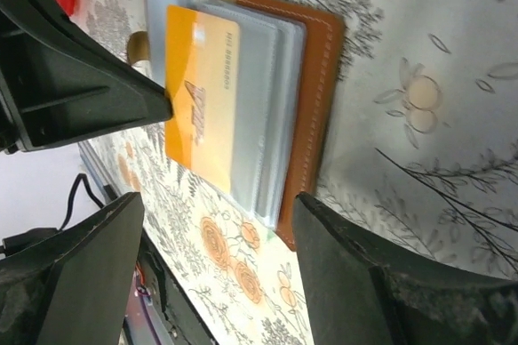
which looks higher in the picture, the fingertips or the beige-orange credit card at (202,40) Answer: The beige-orange credit card at (202,40)
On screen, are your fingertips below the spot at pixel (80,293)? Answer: No
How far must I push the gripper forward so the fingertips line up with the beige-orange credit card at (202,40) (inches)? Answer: Approx. 2.8 inches
